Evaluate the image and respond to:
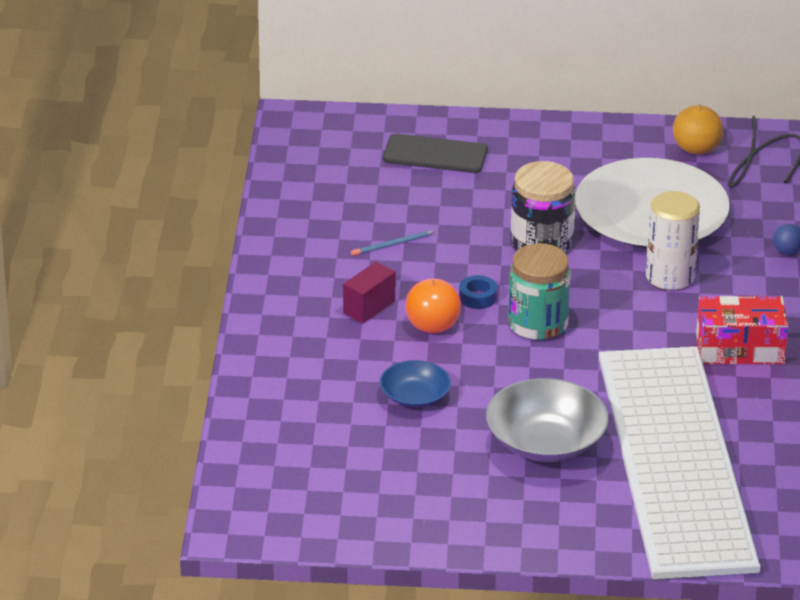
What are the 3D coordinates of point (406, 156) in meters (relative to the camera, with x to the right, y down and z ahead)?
(0.009, -0.203, 4.630)

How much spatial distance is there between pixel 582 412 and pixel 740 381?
229 millimetres

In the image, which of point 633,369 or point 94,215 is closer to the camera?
point 633,369

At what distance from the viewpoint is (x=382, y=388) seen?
4182 mm

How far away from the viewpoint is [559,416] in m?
4.162

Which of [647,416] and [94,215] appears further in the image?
[94,215]

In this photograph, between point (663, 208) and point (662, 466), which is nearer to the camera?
point (662, 466)

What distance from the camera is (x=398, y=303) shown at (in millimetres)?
4365

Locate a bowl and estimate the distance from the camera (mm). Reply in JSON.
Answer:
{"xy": [415, 383], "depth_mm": 4220}

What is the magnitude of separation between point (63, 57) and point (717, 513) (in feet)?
9.555

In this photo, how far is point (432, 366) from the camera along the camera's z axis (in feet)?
13.855

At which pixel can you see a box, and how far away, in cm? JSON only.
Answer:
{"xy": [742, 329], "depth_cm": 423.0}

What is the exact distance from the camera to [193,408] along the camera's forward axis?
5695 millimetres

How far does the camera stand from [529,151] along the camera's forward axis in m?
4.658

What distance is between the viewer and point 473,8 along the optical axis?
478.7 cm

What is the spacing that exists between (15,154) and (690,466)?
2555mm

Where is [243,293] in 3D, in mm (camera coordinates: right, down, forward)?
(-209, -9, 4379)

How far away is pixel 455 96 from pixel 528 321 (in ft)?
2.264

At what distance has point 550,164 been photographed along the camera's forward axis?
4.435 metres
